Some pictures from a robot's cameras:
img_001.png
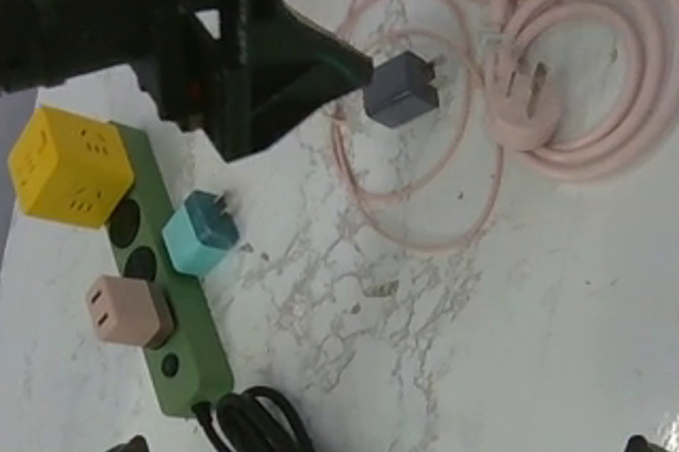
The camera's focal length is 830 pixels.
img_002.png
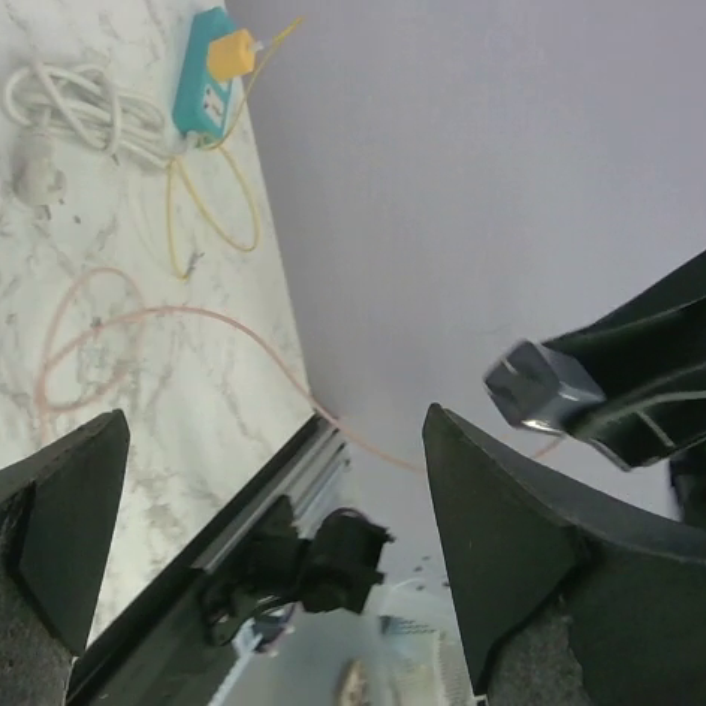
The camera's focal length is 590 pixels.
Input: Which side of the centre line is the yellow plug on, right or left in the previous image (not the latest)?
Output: Left.
